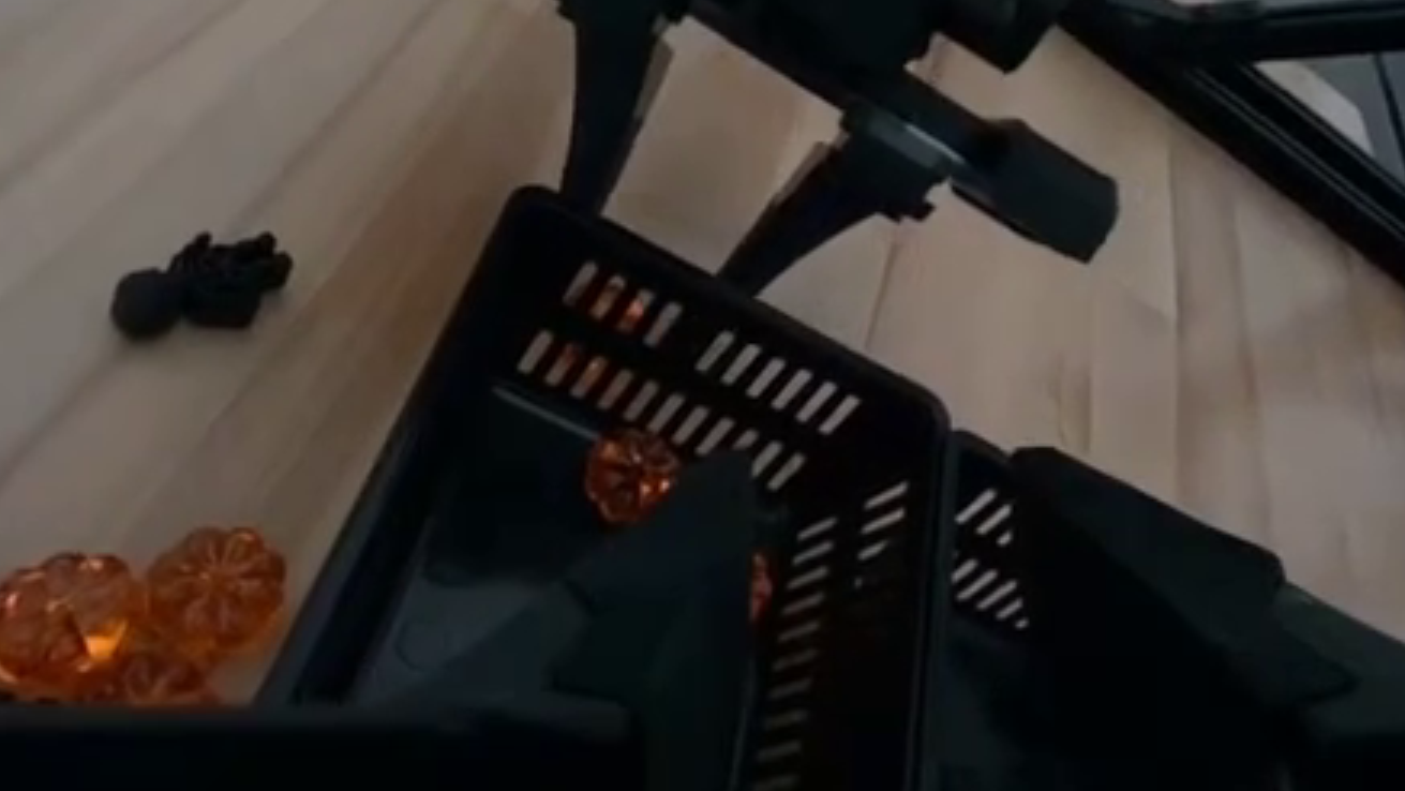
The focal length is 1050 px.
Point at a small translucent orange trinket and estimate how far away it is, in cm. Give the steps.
Pixel: (628, 471)
Edge pixels: (596, 504), (659, 441)
Size in the image = √((659 − 596)² + (504 − 441)²) = 89 px
Actual size ≈ 2.2 cm
Depth = focal length × actual size ÷ size in the image = 1050 × 2.2 ÷ 89 = 26.0 cm
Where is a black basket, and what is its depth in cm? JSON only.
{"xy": [599, 342], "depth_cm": 24.1}
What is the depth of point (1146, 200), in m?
0.48
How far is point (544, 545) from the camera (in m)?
0.24
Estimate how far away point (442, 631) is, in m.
0.21
